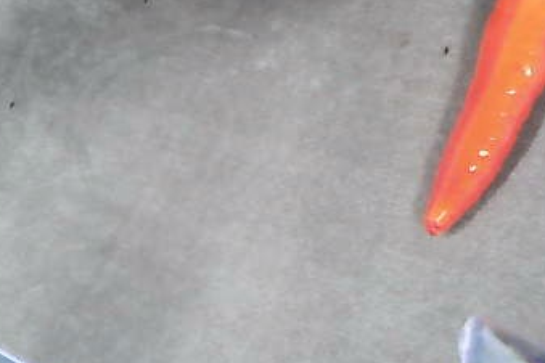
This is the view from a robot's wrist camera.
How do I reposition the tool tip sideways and up or down so it's aimed at the carrot (cm)? -> Correction is 15.1 centimetres right and 2.0 centimetres up.
How much reach is still needed along the approach axis to get level with the carrot (cm)? -> 24.2 centimetres along the approach axis.
